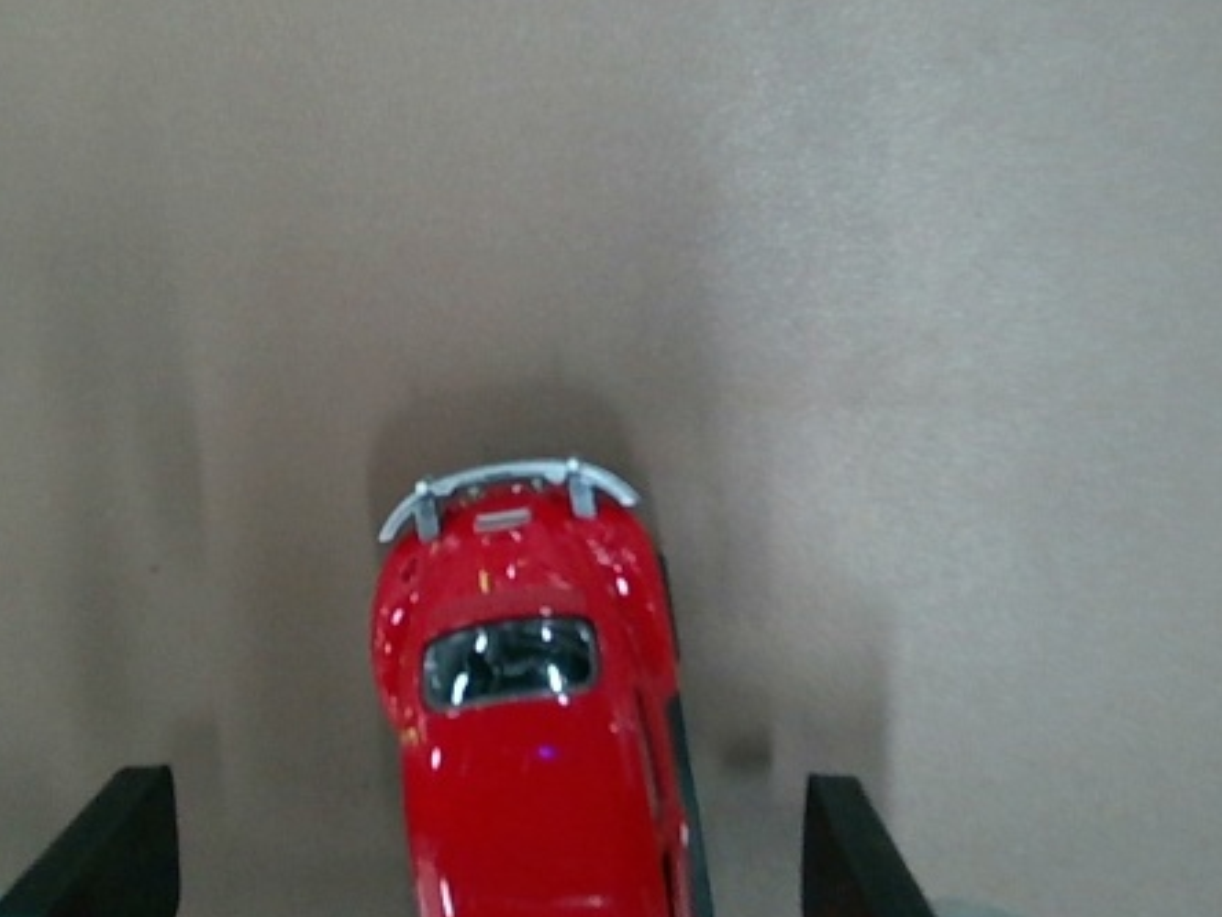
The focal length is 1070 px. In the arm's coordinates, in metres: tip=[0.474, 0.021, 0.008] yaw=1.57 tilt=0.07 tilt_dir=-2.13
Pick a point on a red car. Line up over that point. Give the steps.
Red car: pixel (543, 797)
Going straight down, the gripper lands at: (500, 802)
Offset right in the image ≈ 0.008 m
Offset up in the image ≈ 0.011 m
Image right, in the arm's axes = (cos(yaw), sin(yaw)) = (cos(1.57), sin(1.57)) = (0.001, 1.000)
Image up, in the arm's axes = (-sin(yaw), cos(yaw)) = (-1.000, 0.001)
Move = offset right × image right + offset up × image up = 0.008 × (0.001, 1.000) + 0.011 × (-1.000, 0.001) = (-0.011, 0.008) m
New position = tip + move = (0.474, 0.021) + (-0.011, 0.008) = (0.463, 0.029) m
Distance to move = √((-0.011)² + 0.008²) = 0.014 m
Already lined up (within 0.02 m)? 0.014 < 0.02, so yes
